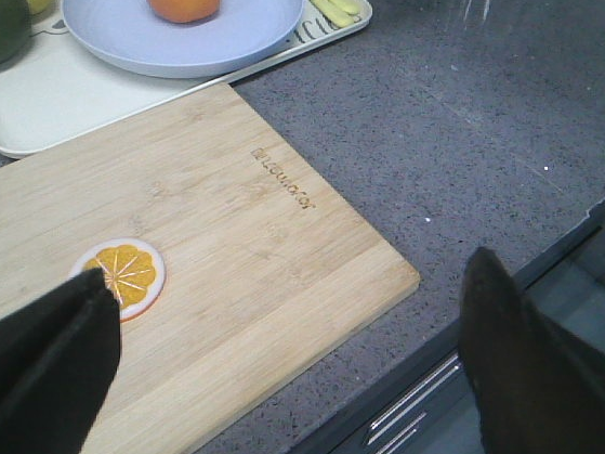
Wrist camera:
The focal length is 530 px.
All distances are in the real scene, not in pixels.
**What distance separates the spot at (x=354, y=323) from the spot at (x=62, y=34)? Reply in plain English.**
Estimated: 39.4 cm.

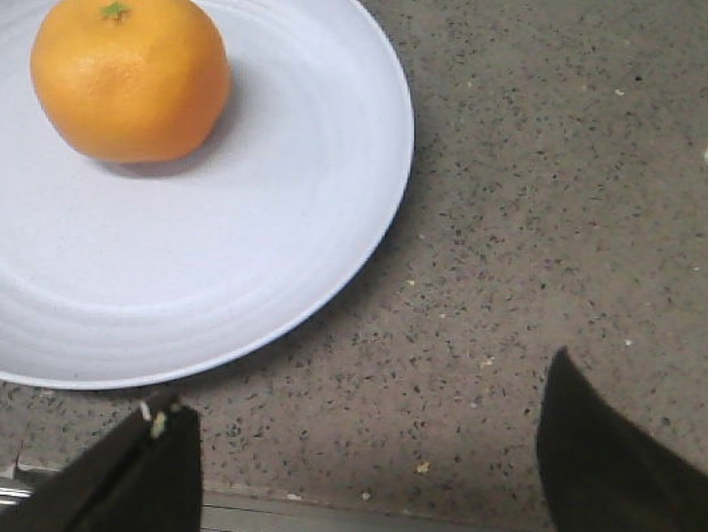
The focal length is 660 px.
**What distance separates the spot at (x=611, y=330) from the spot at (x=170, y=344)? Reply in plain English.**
Estimated: 17.3 cm.

